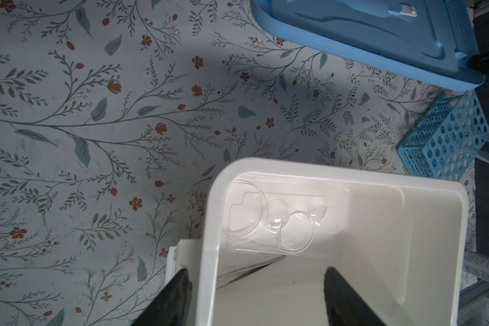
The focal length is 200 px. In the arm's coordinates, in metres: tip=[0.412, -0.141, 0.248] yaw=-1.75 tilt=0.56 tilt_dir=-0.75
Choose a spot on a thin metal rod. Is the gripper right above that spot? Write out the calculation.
Thin metal rod: pixel (252, 266)
Going straight down, the gripper lands at: (206, 201)
Gap right in the image ≈ 0.077 m
Gap up in the image ≈ -0.110 m
Image right, in the arm's axes = (cos(yaw), sin(yaw)) = (cos(-1.75), sin(-1.75)) = (-0.178, -0.984)
Image up, in the arm's axes = (-sin(yaw), cos(yaw)) = (0.984, -0.178)
Move = gap right × image right + gap up × image up = 0.077 × (-0.178, -0.984) + (-0.110) × (0.984, -0.178) = (-0.122, -0.056) m
New position = tip + move = (0.412, -0.141) + (-0.122, -0.056) = (0.290, -0.197) m
Length of the move = √((-0.122)² + (-0.056)²) = 0.134 m
Lined up (within 0.02 m)? 0.134 ≥ 0.02, so no
